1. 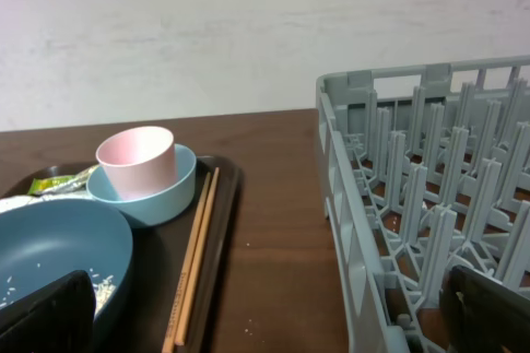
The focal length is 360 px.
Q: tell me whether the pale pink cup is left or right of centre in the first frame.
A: left
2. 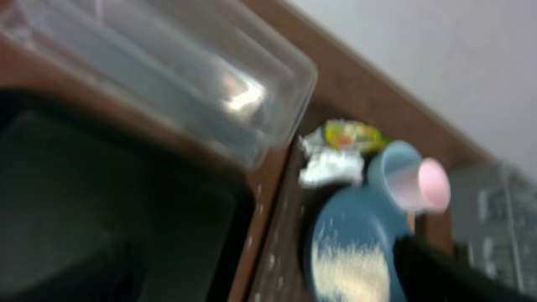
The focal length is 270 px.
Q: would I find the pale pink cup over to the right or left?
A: right
